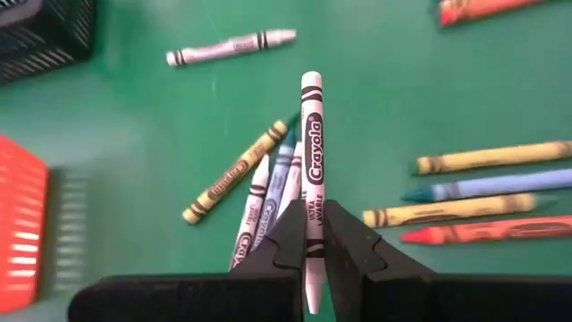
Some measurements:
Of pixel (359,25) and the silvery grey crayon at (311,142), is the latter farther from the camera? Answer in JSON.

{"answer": false}

